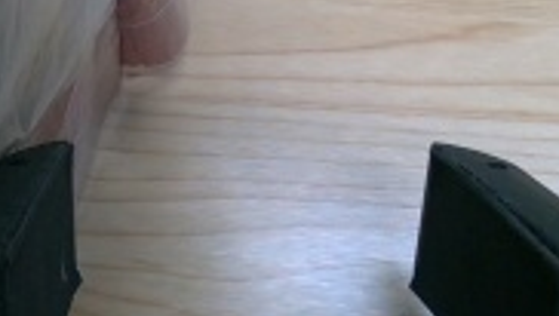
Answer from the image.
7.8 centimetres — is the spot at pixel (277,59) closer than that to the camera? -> Nope
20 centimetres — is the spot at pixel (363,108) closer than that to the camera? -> Yep
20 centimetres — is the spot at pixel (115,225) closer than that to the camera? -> Yep
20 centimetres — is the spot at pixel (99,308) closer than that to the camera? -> Yep
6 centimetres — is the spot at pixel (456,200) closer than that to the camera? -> Nope
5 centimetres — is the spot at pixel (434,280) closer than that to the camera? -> Nope
